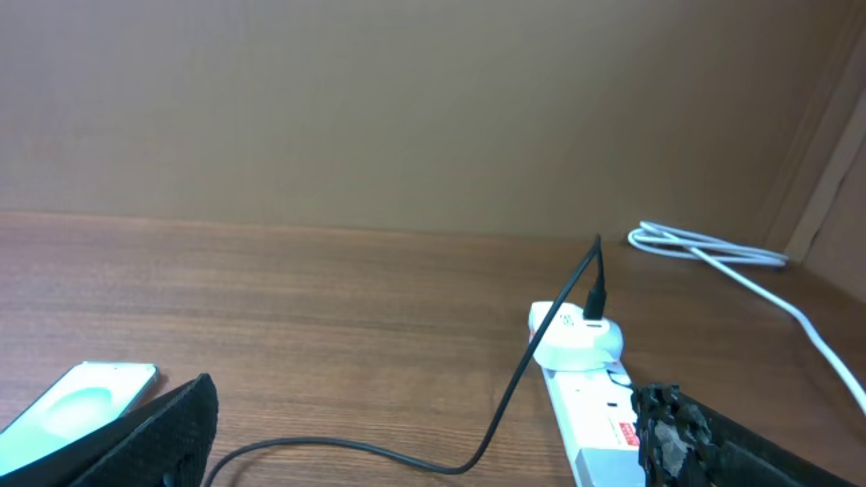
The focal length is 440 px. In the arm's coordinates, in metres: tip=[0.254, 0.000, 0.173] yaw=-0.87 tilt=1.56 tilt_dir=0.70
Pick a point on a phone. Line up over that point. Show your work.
Phone: at (100, 387)
Where the gripper would land: below the picture
Offset right in the picture ≈ -0.233 m
Offset up in the picture ≈ 0.173 m
Picture right, in the arm's axes = (cos(yaw), sin(yaw)) = (cos(-0.87), sin(-0.87)) = (0.645, -0.764)
Picture up, in the arm's axes = (-sin(yaw), cos(yaw)) = (0.764, 0.645)
Move = offset right × picture right + offset up × picture up = -0.233 × (0.645, -0.764) + 0.173 × (0.764, 0.645) = (-0.018, 0.290) m
New position = tip + move = (0.254, 0.000) + (-0.018, 0.290) = (0.236, 0.290) m
Length of the move = √((-0.018)² + 0.290²) = 0.291 m
Lined up before the move (within 0.02 m)? 0.291 ≥ 0.02, so no
